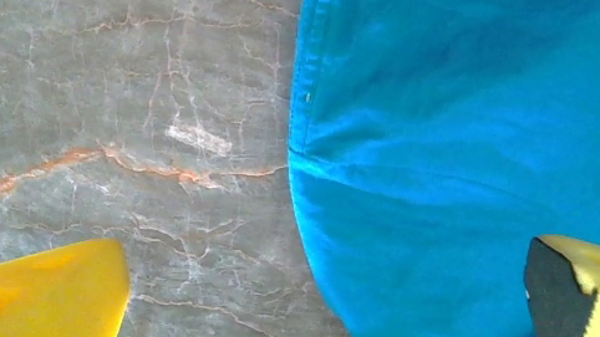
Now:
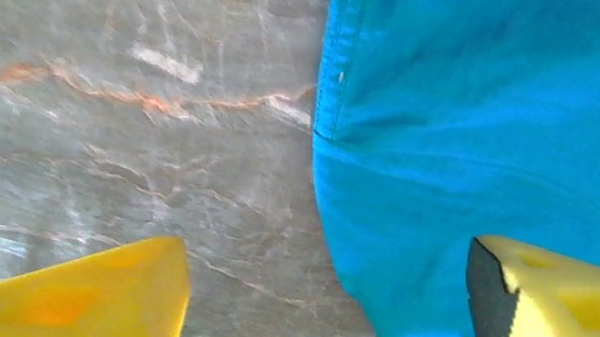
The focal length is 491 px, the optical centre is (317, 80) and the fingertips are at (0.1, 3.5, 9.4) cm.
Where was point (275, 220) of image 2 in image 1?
[294, 276]
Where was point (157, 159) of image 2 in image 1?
[191, 224]
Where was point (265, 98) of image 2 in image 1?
[280, 168]
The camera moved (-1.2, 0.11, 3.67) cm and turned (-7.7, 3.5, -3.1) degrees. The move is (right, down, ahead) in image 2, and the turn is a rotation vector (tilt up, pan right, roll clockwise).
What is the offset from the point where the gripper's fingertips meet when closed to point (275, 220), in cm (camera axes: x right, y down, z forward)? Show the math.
Match in image 1: (294, 276)
Lens distortion: small
With the camera's turn undone = (294, 276) rotated by (7.7, -3.5, 3.1) degrees = (257, 202)
Shift in x = 257 − 275 = -18 px
Pixels from centre = 257 − 317 = -60 px
Depth = (focal length × move right − pixels from centre × move ahead) / shift = (491 × (-1.2) − (-60) × 3.67) / (-18) = (-589.2 − (-220.2)) / (-18) = -369 / (-18) = 20.5 cm
Right of the camera = (x − centre x) × depth / focal length = (275 − 317) × 20.5 / 491 = -1.8 cm
Down from the camera = (y − centre y) × depth / focal length = (220 − 80) × 20.5 / 491 = 5.8 cm
From the fingertips = (right, down, depth) − fingertips = (-1.8, 5.8, 20.5) − (0.1, 3.5, 9.4) = (-1.9, 2.3, 11.1) cm
Between the fingers? no
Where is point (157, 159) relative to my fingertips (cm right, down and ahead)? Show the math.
Match in image 1: (191, 224)
Lens distortion: small
With the camera's turn undone = (191, 224) rotated by (7.7, -3.5, 3.1) degrees = (157, 149)
Shift in y = 149 − 159 = -10 px
Pixels from centre = 149 − 80 = 69 px
Depth = (focal length × move down − pixels from centre × move ahead) / shift = (491 × 0.11 − 69 × 3.67) / (-10) = (54.01 − 253.23) / (-10) = -199.22 / (-10) = 19.9 cm
Right of the camera = (x − centre x) × depth / focal length = (157 − 317) × 19.9 / 491 = -6.5 cm
Down from the camera = (y − centre y) × depth / focal length = (159 − 80) × 19.9 / 491 = 3.2 cm
From the fingertips = (right, down, depth) − fingertips = (-6.5, 3.2, 19.9) − (0.1, 3.5, 9.4) = (-6.6, -0.3, 10.5) cm
Between the fingers? no
